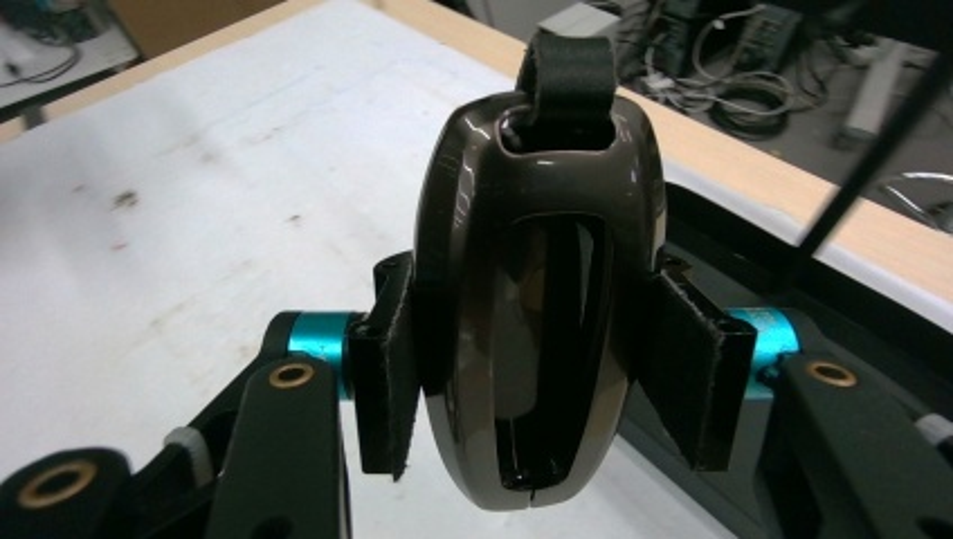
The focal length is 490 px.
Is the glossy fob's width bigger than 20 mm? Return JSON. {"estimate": true}
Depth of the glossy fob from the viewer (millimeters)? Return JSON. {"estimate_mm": 79}
